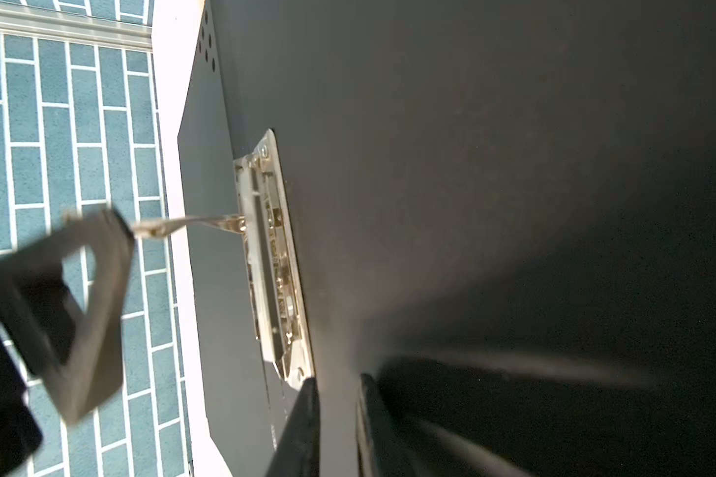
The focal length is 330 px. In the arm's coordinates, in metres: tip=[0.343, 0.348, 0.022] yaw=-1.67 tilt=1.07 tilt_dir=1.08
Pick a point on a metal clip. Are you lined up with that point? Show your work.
Metal clip: pixel (274, 262)
Spot straight below the gripper: (362, 378)
Gap right in the picture ≈ -0.055 m
Gap up in the picture ≈ 0.021 m
Picture right, in the arm's axes = (cos(yaw), sin(yaw)) = (cos(-1.67), sin(-1.67)) = (-0.099, -0.995)
Picture up, in the arm's axes = (-sin(yaw), cos(yaw)) = (0.995, -0.099)
Move = gap right · picture right + gap up · picture up = -0.055 · (-0.099, -0.995) + 0.021 · (0.995, -0.099) = (0.026, 0.053) m
Goal = tip + move = (0.343, 0.348) + (0.026, 0.053) = (0.369, 0.401) m
Distance to move = √(0.026² + 0.053²) = 0.059 m
Lined up (within 0.02 m)? 0.059 ≥ 0.02, so no
